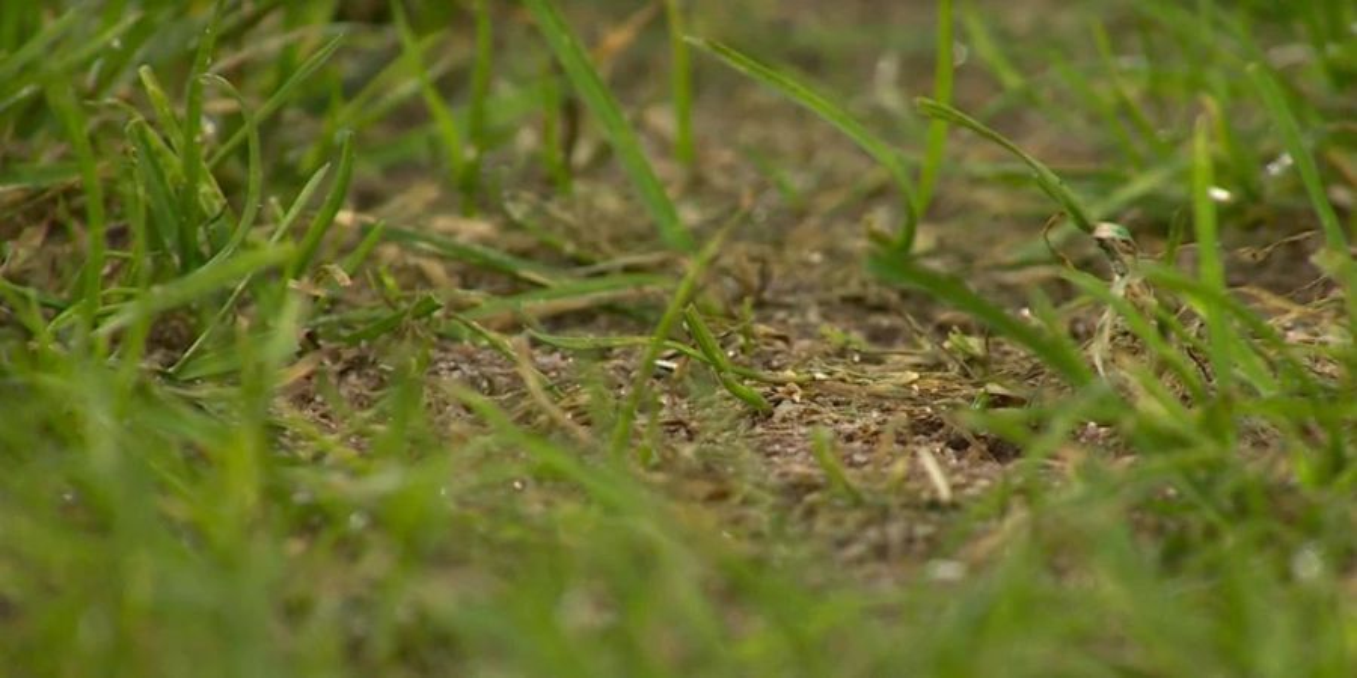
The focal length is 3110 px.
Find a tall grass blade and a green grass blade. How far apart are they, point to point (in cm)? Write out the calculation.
Tall grass blade: pixel (986, 315), depth ~ 42.1 cm
Green grass blade: pixel (1211, 253), depth ~ 43.3 cm
Gap in the image plane ~ 3.4 cm
Depth gap = 43.3 - 42.1 = 1.2 cm
Straight-line distance = sqrt(gap in the image plane**2 + depth gap**2) = sqrt(3.4**2 + 1.2**2) = 3.6 cm
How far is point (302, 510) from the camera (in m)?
0.40
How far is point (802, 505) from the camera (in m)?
0.42
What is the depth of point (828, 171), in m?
0.62
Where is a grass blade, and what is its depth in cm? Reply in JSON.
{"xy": [662, 338], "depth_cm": 43.8}
